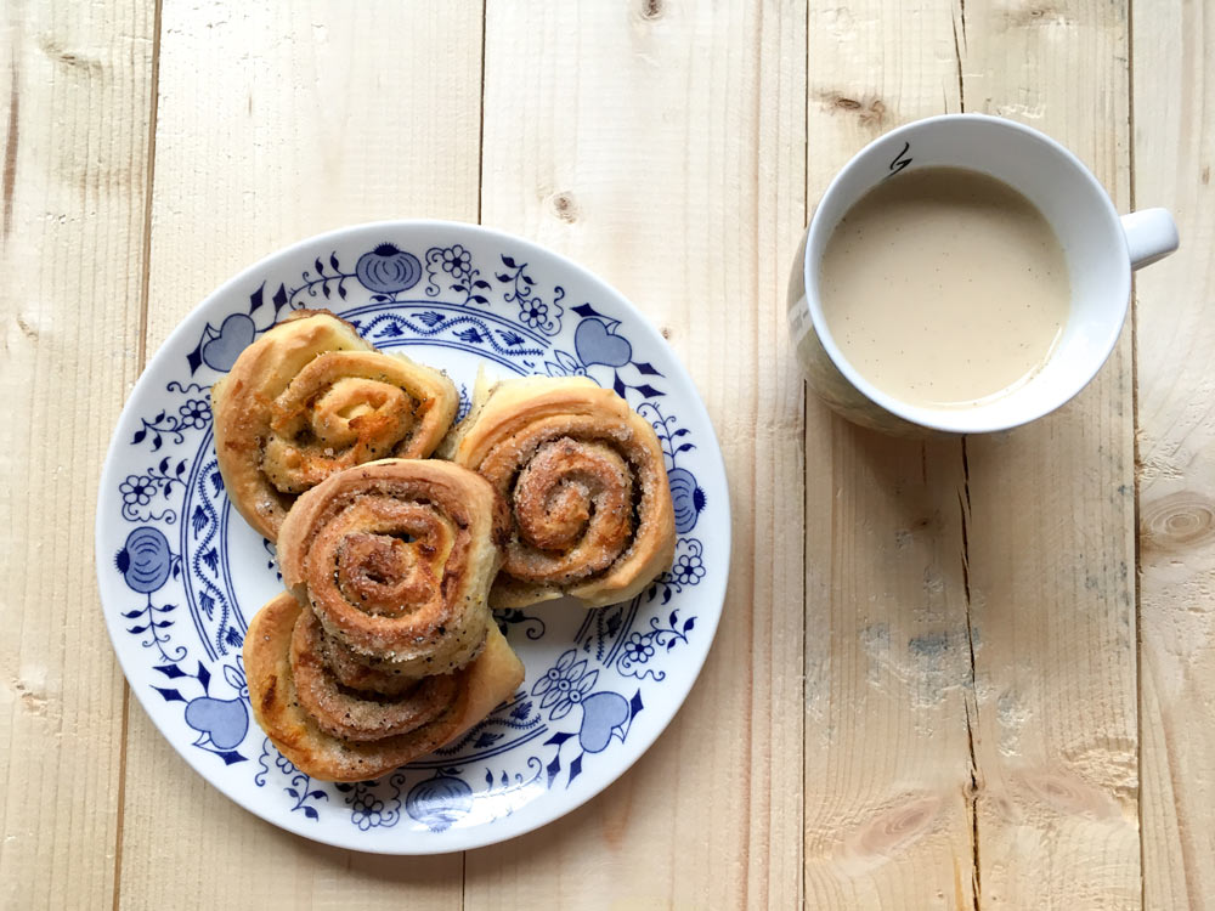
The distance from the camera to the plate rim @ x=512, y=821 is 50.7 cm.
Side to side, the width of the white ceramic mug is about 11.0 cm.
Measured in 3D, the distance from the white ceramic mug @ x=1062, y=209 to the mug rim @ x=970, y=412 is 6.4 cm.
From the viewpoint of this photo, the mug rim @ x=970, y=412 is 47.4 cm away.
